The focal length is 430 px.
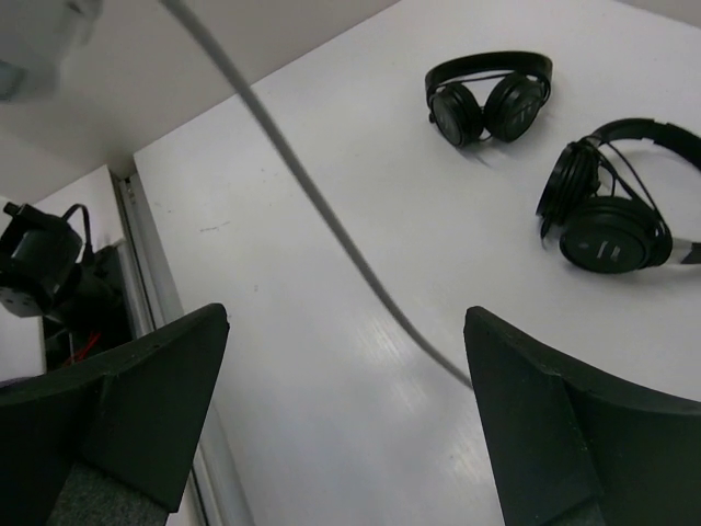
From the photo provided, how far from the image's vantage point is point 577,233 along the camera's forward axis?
35.1 cm

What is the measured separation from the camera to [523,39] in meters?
0.591

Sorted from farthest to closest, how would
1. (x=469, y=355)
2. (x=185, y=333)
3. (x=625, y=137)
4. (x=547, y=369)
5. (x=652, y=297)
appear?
(x=625, y=137), (x=652, y=297), (x=469, y=355), (x=185, y=333), (x=547, y=369)

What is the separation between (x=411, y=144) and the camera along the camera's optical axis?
1.740ft

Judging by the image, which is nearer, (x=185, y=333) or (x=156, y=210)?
(x=185, y=333)

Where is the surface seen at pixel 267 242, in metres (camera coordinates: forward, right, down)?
(0.501, -0.107, -0.020)

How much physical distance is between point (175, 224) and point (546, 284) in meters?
0.453

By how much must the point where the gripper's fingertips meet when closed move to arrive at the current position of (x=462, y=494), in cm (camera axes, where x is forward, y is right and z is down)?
(15.9, 8.0, 15.0)

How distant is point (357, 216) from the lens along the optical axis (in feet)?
1.597

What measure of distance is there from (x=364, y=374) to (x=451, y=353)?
0.258 ft

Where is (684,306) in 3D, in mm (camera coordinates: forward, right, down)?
(340, 259, 37)

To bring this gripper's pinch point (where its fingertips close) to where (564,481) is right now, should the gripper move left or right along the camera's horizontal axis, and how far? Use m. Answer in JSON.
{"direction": "right", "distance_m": 0.043}

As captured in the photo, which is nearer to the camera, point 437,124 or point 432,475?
point 432,475

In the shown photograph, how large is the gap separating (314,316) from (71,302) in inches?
10.09

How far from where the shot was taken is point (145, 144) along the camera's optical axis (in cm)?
69.3

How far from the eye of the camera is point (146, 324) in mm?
480

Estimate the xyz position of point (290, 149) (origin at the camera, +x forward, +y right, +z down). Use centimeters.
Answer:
(57.1, -9.2, -14.6)

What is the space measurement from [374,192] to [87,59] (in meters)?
0.447

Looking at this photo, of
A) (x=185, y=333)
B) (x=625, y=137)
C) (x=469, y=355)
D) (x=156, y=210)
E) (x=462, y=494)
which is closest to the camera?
(x=185, y=333)

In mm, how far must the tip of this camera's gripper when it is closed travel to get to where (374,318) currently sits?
263

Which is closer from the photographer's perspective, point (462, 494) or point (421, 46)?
point (462, 494)

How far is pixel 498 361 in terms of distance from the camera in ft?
0.373

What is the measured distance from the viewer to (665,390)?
311 millimetres

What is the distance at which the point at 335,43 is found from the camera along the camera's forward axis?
0.719 m

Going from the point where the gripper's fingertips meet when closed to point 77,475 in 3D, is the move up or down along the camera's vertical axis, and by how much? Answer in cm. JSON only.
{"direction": "down", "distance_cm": 1.7}

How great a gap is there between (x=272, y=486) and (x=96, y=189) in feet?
1.743

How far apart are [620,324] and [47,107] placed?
746 millimetres
